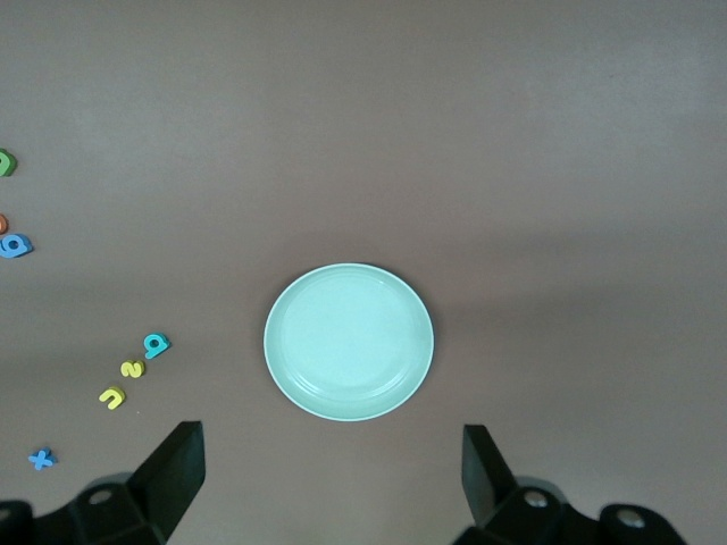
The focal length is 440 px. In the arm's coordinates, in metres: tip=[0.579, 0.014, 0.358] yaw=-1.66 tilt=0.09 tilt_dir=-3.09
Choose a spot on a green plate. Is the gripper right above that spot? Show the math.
Green plate: pixel (349, 342)
Spot straight below the gripper: (349, 265)
Offset right in the image ~ -0.002 m
Offset up in the image ~ -0.099 m
Image right, in the arm's axes = (cos(yaw), sin(yaw)) = (cos(-1.66), sin(-1.66)) = (-0.089, -0.996)
Image up, in the arm's axes = (-sin(yaw), cos(yaw)) = (0.996, -0.089)
Move = offset right * image right + offset up * image up = -0.002 * (-0.089, -0.996) + (-0.099) * (0.996, -0.089) = (-0.098, 0.011) m
Target = tip + move = (0.579, 0.014) + (-0.098, 0.011) = (0.481, 0.025) m
Length of the move = sqrt((-0.098)**2 + 0.011**2) = 0.099 m
Lined up (within 0.02 m)? 0.099 >= 0.02, so no
